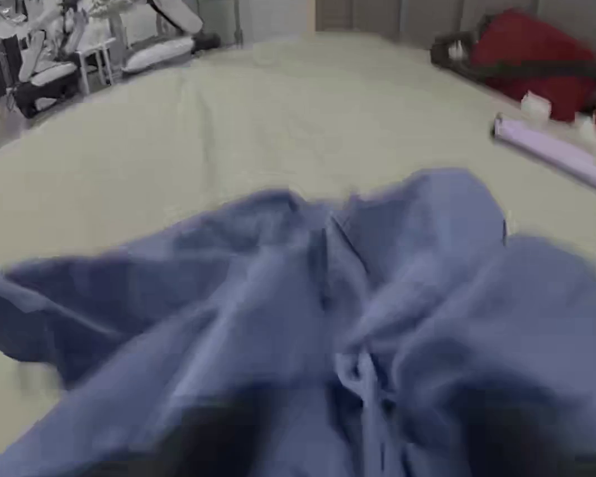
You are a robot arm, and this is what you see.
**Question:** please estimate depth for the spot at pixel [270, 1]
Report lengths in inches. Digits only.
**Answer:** 88

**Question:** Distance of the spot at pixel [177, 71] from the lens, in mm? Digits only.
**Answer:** 610

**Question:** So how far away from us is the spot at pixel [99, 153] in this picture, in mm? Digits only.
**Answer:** 336

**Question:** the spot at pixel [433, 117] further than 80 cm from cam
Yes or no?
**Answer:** no

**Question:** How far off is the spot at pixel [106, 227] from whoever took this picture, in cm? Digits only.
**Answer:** 23

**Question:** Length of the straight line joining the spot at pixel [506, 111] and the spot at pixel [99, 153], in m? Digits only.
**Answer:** 0.55

